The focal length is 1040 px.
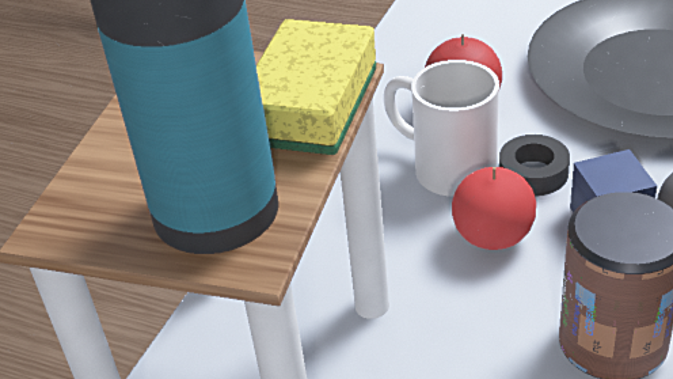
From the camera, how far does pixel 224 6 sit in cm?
44.8

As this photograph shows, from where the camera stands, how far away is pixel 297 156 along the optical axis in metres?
0.577

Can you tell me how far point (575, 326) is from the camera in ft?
2.210

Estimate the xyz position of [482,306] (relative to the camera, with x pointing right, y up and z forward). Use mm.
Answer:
(106, -85, 751)

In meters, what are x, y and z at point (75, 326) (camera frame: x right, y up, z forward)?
(-0.146, -0.077, 0.580)

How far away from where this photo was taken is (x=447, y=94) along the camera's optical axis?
0.858 metres

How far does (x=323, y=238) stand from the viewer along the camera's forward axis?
2.693 feet

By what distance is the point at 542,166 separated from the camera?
86.4 centimetres

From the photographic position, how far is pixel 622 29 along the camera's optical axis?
39.37 inches

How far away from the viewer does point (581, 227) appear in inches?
25.42

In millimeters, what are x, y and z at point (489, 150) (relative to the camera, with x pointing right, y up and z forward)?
(122, 31, 827)

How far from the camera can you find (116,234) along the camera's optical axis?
0.541m
